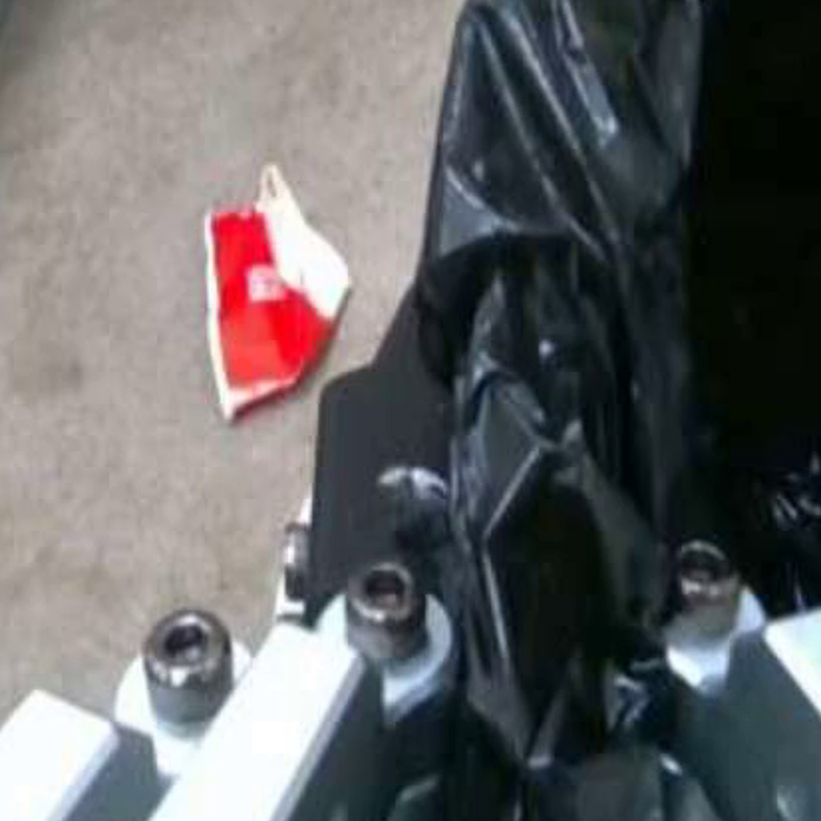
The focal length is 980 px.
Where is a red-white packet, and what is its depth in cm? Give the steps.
Pixel: (279, 279)
Endpoints: (207, 294), (348, 287)
Size in pixels = √((348 − 207)² + (294 − 287)²) = 141 px
Actual size ≈ 9.8 cm
Depth = focal length × actual size ÷ size in pixels = 980 × 9.8 ÷ 141 = 68.1 cm
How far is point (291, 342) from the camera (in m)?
0.645
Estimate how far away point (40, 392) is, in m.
0.671
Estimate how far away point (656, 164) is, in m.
0.118
